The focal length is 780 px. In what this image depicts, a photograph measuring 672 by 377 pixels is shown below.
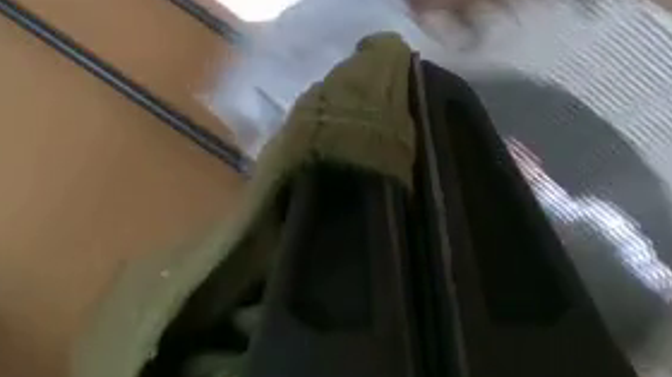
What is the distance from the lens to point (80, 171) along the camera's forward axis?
0.87m

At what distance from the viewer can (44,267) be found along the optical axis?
0.83 metres

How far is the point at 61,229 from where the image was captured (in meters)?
0.85

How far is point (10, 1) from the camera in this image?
91.2 cm

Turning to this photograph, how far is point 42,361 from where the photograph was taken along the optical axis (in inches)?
31.41
